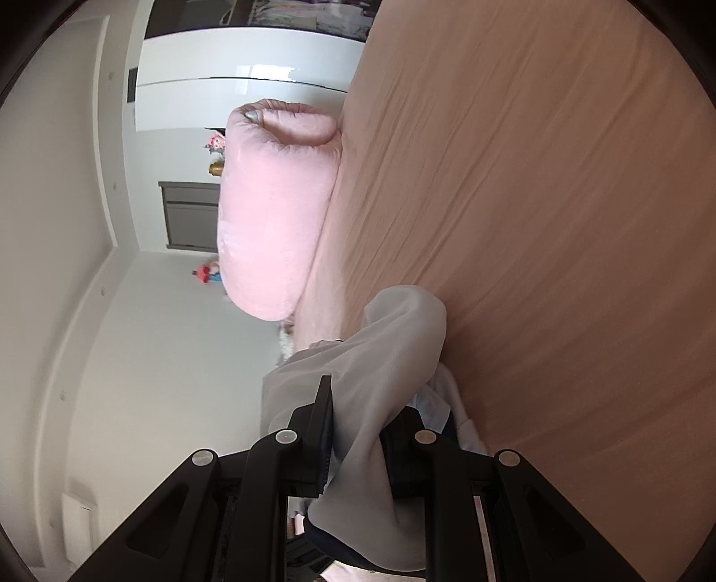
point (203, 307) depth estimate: 230.0 cm.
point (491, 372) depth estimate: 13.2 cm.
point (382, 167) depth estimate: 32.5 cm.
